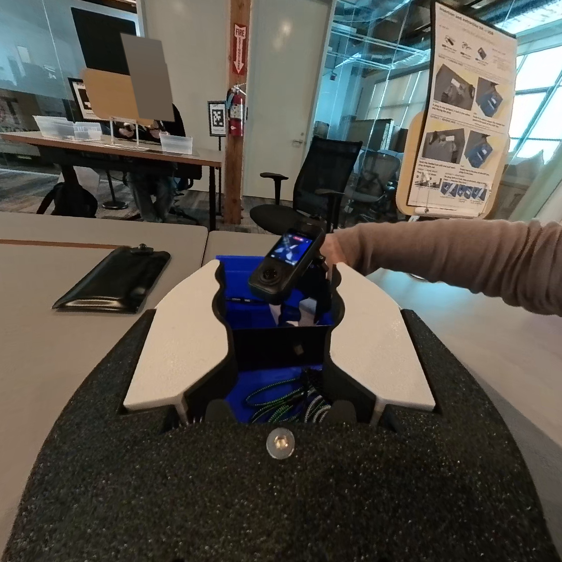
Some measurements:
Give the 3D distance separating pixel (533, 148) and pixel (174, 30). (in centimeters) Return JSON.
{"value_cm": 522.2}

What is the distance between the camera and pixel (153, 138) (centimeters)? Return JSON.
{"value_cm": 173.8}

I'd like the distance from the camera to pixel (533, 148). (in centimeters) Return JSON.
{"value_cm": 358.6}

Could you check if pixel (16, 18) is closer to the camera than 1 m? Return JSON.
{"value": false}

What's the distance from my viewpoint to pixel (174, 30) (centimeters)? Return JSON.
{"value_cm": 272.4}

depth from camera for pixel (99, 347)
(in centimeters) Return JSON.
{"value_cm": 30.7}

